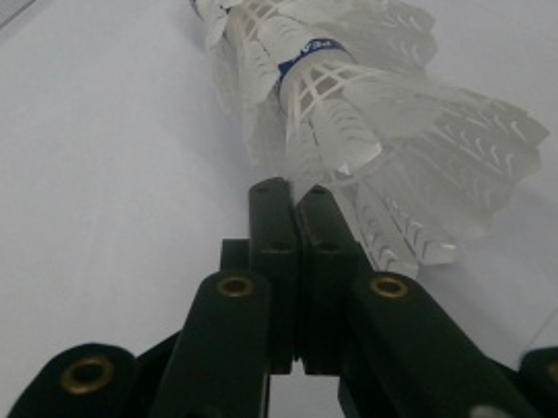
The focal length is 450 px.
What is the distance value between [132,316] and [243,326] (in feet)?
0.313

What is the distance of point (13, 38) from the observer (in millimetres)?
204

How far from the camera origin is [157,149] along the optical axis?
0.558ft

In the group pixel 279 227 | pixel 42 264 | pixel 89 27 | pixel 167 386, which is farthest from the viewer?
pixel 89 27

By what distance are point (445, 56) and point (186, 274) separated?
12.4 centimetres

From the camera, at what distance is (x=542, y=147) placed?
15.2cm

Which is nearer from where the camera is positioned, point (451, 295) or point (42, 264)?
point (451, 295)

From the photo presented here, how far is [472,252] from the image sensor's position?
5.24 inches

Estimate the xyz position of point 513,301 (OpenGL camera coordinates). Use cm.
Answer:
(6.8, -2.7, -13.5)

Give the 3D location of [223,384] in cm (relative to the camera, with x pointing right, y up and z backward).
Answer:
(-0.7, -2.1, -5.4)

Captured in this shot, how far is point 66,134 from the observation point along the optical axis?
0.585 feet

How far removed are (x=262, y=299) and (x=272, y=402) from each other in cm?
7.5

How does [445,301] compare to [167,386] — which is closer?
[167,386]

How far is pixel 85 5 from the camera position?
0.206 meters

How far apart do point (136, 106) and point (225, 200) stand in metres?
0.059

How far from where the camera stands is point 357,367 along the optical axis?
0.238 feet

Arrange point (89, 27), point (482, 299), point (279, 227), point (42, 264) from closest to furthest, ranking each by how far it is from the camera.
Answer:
1. point (279, 227)
2. point (482, 299)
3. point (42, 264)
4. point (89, 27)

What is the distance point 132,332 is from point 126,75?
0.108 meters

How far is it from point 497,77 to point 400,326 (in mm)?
133

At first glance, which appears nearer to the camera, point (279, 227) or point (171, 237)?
point (279, 227)

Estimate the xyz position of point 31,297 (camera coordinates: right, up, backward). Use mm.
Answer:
(-88, -32, -153)

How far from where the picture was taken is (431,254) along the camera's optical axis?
0.415 ft

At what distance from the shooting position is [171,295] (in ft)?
0.485
